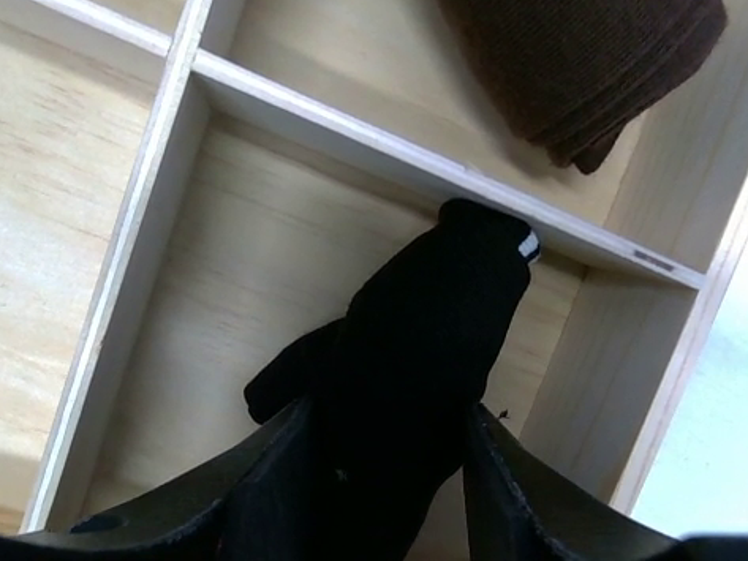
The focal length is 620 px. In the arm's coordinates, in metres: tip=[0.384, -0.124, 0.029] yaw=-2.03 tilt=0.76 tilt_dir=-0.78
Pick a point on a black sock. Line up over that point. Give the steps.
Black sock: at (421, 329)
Going straight down, the gripper lands at: (390, 414)
Gap right in the picture ~ 0.002 m
Gap up in the picture ~ 0.023 m
Picture right, in the arm's axes = (cos(yaw), sin(yaw)) = (cos(-2.03), sin(-2.03)) = (-0.443, -0.896)
Picture up, in the arm's axes = (-sin(yaw), cos(yaw)) = (0.896, -0.443)
Move = gap right * picture right + gap up * picture up = 0.002 * (-0.443, -0.896) + 0.023 * (0.896, -0.443) = (0.020, -0.012) m
Goal = tip + move = (0.384, -0.124) + (0.020, -0.012) = (0.404, -0.136) m
Distance to move = sqrt(0.020**2 + (-0.012)**2) = 0.023 m
Lined up before moving (within 0.02 m)? 0.023 >= 0.02, so no
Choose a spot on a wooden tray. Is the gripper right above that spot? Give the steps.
Wooden tray: at (372, 135)
Going straight down, the gripper lands at: (390, 414)
Gap right in the picture ~ -0.009 m
Gap up in the picture ~ 0.061 m
Picture right, in the arm's axes = (cos(yaw), sin(yaw)) = (cos(-2.03), sin(-2.03)) = (-0.443, -0.896)
Picture up, in the arm's axes = (-sin(yaw), cos(yaw)) = (0.896, -0.443)
Move = gap right * picture right + gap up * picture up = -0.009 * (-0.443, -0.896) + 0.061 * (0.896, -0.443) = (0.059, -0.019) m
Goal = tip + move = (0.384, -0.124) + (0.059, -0.019) = (0.443, -0.143) m
Distance to move = sqrt(0.059**2 + (-0.019)**2) = 0.062 m
Lined up (within 0.02 m)? 0.062 >= 0.02, so no
